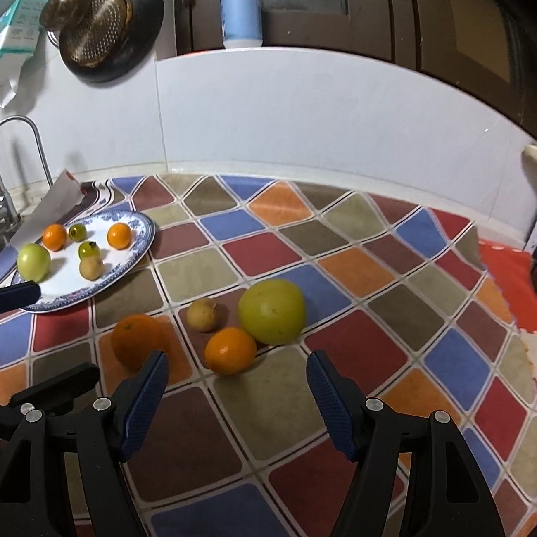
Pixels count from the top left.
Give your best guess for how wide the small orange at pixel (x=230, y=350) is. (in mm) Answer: 32 mm
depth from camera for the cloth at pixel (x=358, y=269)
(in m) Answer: 0.257 m
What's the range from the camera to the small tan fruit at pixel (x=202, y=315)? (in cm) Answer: 19.1 cm
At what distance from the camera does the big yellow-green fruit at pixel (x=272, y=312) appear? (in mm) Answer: 166 mm
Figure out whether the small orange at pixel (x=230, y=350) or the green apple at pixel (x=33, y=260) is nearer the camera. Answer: the small orange
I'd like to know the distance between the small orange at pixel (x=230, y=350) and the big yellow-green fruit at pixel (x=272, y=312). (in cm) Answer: 3.7 cm
